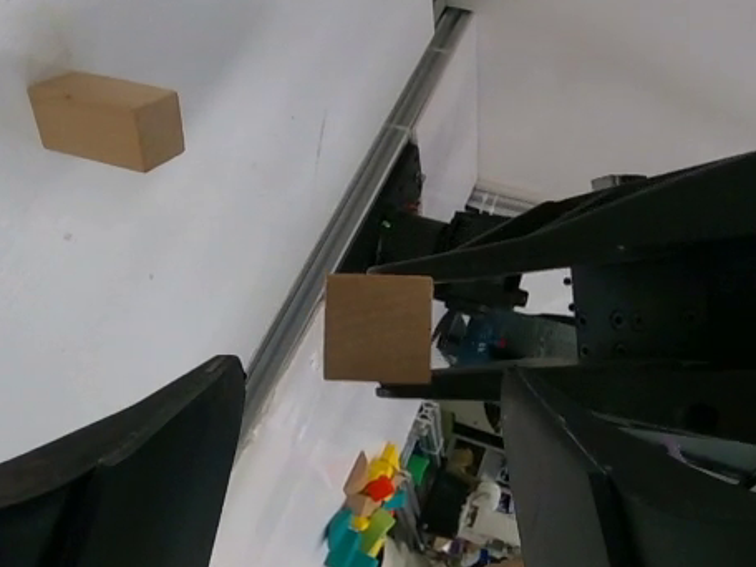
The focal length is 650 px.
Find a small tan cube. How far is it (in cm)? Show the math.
Location: (105, 120)
Opposite edges: (32, 104), (183, 136)
Size in pixels = √((183 − 32)² + (136 − 104)²) = 154 px
Real size ≈ 5.6 cm
Distance from the camera = focal length × real size / size in pixels = 650 × 5.6 / 154 = 23.6 cm
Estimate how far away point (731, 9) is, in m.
0.596
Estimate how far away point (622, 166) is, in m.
0.810
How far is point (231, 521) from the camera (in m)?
0.488
